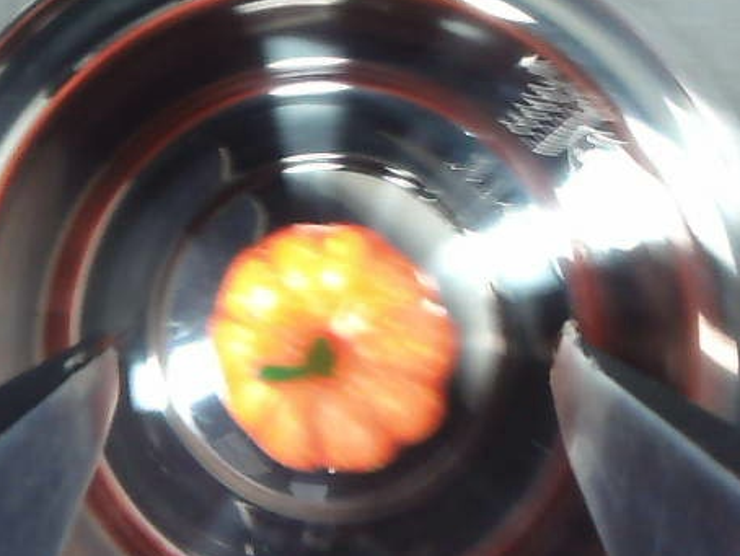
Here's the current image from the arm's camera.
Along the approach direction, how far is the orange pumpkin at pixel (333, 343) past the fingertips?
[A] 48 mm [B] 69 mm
[B] 69 mm
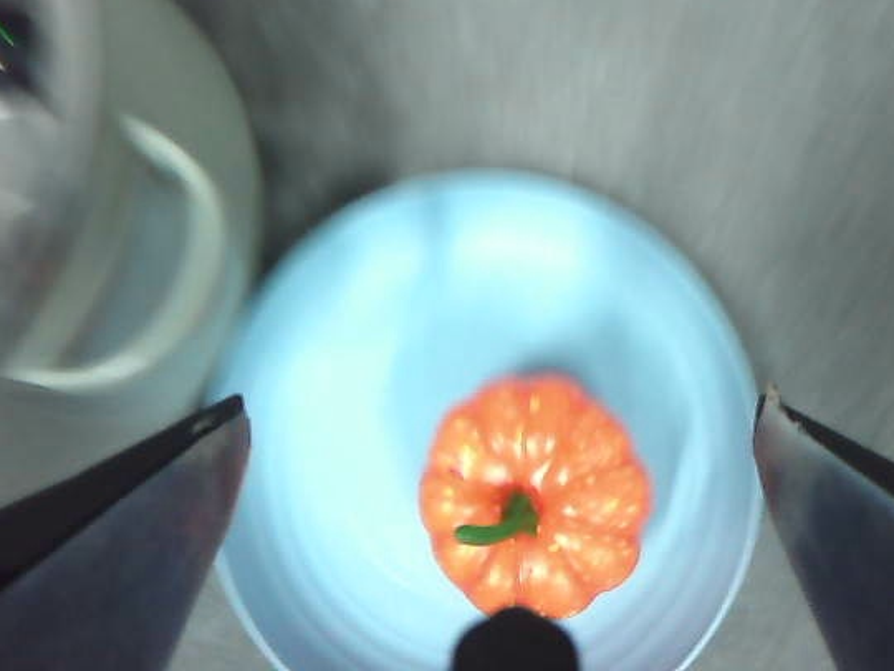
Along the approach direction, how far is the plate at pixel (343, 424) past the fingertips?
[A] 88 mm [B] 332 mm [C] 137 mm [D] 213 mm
[C] 137 mm
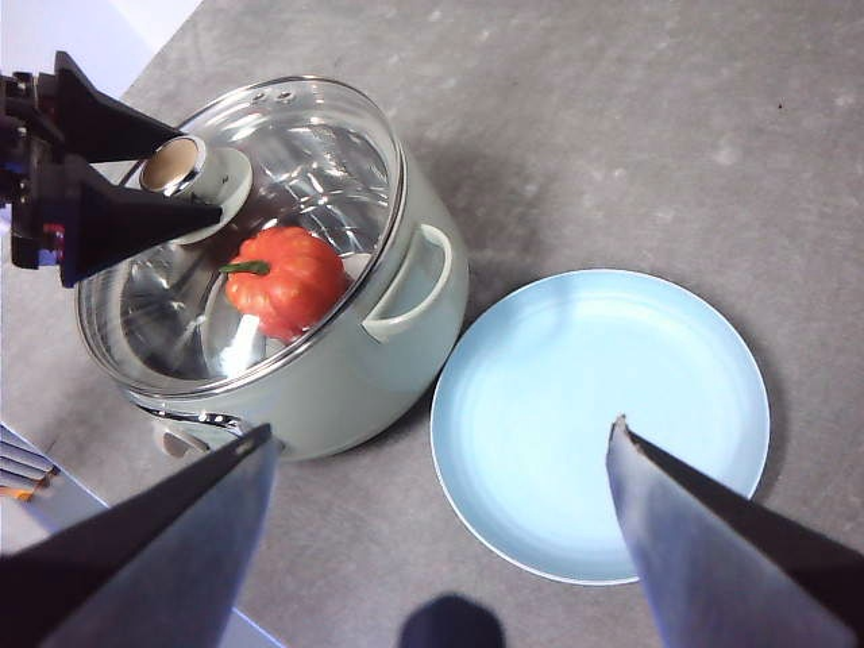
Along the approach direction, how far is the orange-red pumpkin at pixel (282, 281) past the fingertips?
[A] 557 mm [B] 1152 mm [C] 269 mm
[C] 269 mm
